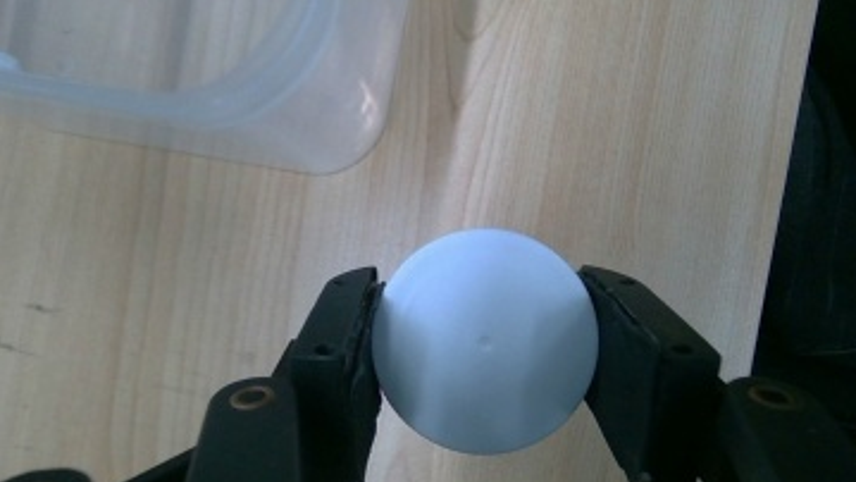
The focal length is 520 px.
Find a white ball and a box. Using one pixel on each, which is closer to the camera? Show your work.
White ball: at (485, 340), depth ≈ 8.6 cm
Box: at (244, 77), depth ≈ 21.7 cm
Depths: 8.6 < 21.7
Answer: white ball
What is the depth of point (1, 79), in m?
0.215
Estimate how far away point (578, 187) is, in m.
0.202
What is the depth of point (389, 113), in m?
0.210
